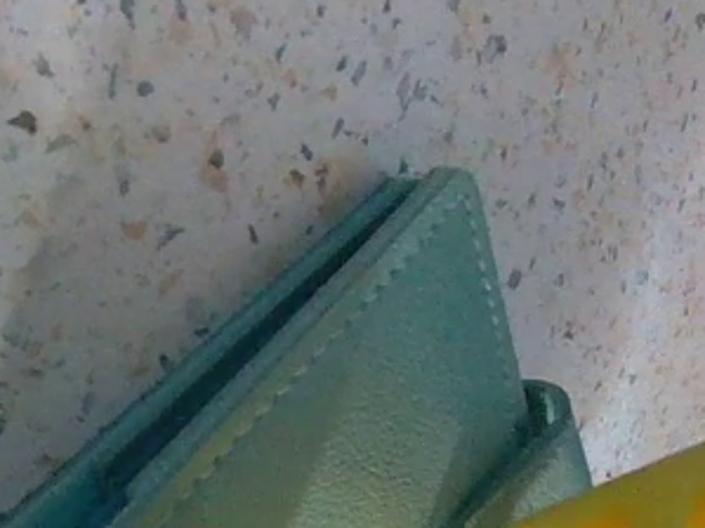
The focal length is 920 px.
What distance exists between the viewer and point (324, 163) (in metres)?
0.109

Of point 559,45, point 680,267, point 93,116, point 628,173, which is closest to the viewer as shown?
point 93,116

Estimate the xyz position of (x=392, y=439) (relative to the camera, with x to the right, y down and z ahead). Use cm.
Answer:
(0.4, 2.1, 10.9)

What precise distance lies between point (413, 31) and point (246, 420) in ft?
0.181

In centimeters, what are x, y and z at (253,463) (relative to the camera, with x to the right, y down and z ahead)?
(-1.0, 2.0, 9.1)

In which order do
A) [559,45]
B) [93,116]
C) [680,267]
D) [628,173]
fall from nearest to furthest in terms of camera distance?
[93,116], [559,45], [628,173], [680,267]

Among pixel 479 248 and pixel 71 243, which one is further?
pixel 479 248

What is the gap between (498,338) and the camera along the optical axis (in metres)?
0.126

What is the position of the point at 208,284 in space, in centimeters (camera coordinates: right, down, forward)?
(-1.5, 0.2, 9.8)

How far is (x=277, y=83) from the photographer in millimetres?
101

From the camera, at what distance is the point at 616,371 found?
0.618 feet

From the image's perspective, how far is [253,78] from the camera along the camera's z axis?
3.85 inches

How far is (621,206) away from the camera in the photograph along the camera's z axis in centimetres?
17.5

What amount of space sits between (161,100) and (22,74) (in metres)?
0.016

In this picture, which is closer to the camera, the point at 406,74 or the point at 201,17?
the point at 201,17

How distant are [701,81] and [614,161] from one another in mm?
36

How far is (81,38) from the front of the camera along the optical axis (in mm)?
80

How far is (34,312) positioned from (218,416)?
20 millimetres

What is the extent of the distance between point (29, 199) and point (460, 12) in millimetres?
68

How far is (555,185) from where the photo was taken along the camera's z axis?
6.06 inches

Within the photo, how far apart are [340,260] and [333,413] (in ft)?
0.060

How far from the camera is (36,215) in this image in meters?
0.079

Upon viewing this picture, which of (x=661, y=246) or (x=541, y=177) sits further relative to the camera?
(x=661, y=246)
